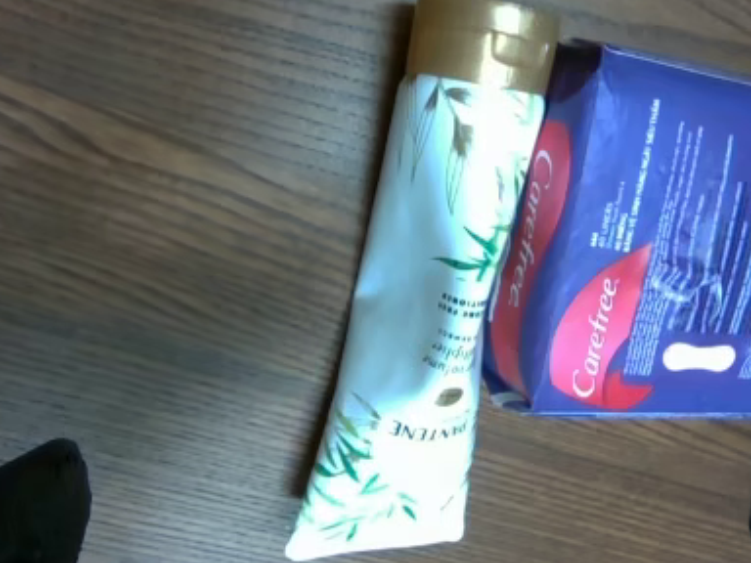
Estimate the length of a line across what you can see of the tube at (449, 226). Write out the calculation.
Physical size ~ 20.0 cm
Opposite edges: (372, 548), (504, 2)
Size in pixels = sqrt((504 - 372)**2 + (548 - 2)**2) = 562 px
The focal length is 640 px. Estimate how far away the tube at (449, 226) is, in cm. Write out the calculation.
Distance = focal length * physical size / size in pixels = 640 * 20.0 / 562 = 22.8 cm
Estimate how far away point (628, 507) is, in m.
0.298
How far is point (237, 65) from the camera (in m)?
0.218
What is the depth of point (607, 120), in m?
0.194
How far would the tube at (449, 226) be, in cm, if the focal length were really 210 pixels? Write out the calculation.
Distance = focal length * physical size / size in pixels = 210 * 20.0 / 562 = 7.5 cm
